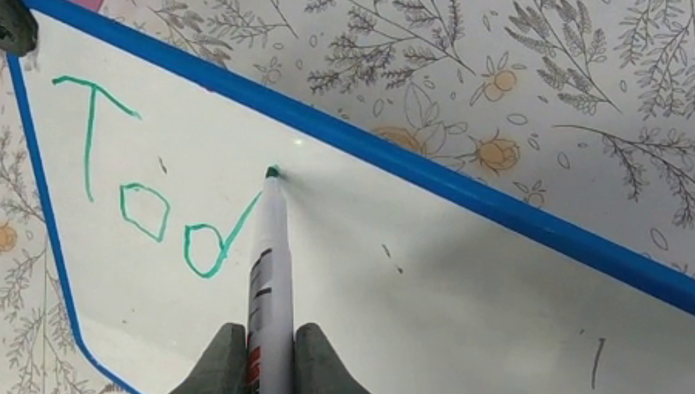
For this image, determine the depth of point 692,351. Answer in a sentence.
Seen from the camera, point 692,351 lies at a depth of 15.7 centimetres.
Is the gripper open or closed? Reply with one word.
Closed
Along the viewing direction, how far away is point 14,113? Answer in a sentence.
Point 14,113 appears at a camera distance of 42.6 centimetres.
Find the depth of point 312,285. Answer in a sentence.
Point 312,285 lies at roughly 21.2 centimetres from the camera.
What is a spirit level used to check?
Whether a surface is level or plumb
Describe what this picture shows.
A gripper holds a marker against a blue-edged whiteboard with green handwriting on it, lying on a surface patterned with flowers and leaves.
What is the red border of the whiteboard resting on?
The whiteboard's border is blue, not red, and it rests on a surface with a floral pattern.
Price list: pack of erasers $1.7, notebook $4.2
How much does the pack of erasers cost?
The pack of erasers costs $1.7.
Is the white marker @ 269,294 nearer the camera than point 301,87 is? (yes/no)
Yes.
